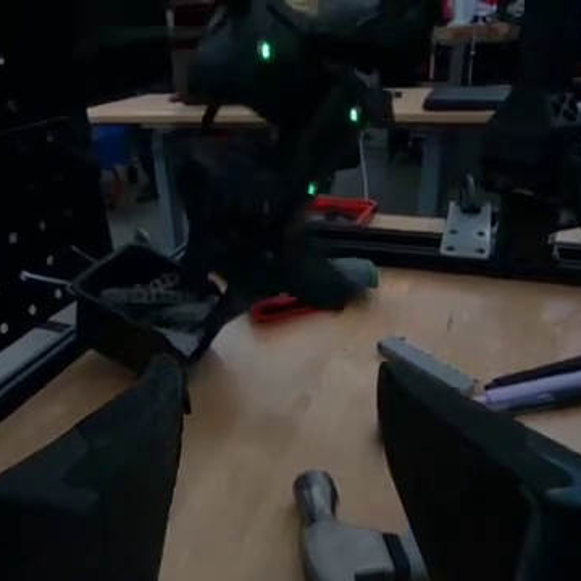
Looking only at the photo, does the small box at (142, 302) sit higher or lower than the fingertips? higher
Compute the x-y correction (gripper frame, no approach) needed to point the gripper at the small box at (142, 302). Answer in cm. left: 8.3 cm, down: 9.5 cm
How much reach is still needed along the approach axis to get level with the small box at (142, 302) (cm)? 30.1 cm
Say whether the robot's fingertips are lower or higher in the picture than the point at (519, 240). lower
